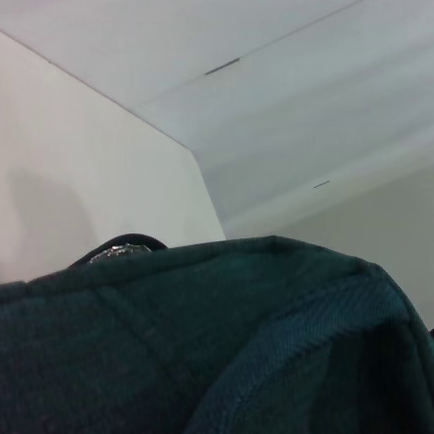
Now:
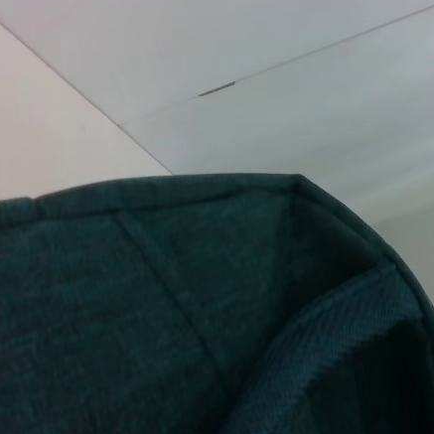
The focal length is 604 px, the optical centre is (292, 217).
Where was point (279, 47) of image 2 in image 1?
[280, 20]
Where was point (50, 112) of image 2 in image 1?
[56, 109]
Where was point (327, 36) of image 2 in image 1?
[328, 5]
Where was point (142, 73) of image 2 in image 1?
[145, 59]
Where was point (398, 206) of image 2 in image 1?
[425, 158]
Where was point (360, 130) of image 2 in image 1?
[374, 91]
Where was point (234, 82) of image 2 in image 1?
[239, 59]
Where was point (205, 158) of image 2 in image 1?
[220, 131]
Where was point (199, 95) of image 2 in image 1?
[205, 74]
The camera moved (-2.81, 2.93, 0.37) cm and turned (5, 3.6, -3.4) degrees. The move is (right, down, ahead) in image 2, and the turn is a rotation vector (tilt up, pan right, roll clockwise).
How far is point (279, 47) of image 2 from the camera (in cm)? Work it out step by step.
In image 1: (280, 20)
Lens distortion: small
Without the rotation = (280, 20) rotated by (-5, -3.6, 3.4) degrees = (253, 75)
Disparity in y = 75 − 47 = 28 px
Pixels from centre = 75 − 217 = -142 px
Depth = (focal length × move down − pixels from centre × move ahead) / disparity = (604 × 2.93 − (-142) × 0.37) / 28 = (1769.72 − (-52.54)) / 28 = 1822.26 / 28 = 65.1 cm
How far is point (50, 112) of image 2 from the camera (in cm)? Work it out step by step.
In image 1: (56, 109)
Lens distortion: small
Without the rotation = (56, 109) rotated by (-5, -3.6, 3.4) degrees = (20, 145)
Disparity in y = 145 − 112 = 33 px
Pixels from centre = 145 − 217 = -72 px
Depth = (focal length × move down − pixels from centre × move ahead) / disparity = (604 × 2.93 − (-72) × 0.37) / 33 = (1769.72 − (-26.64)) / 33 = 1796.36 / 33 = 54.4 cm
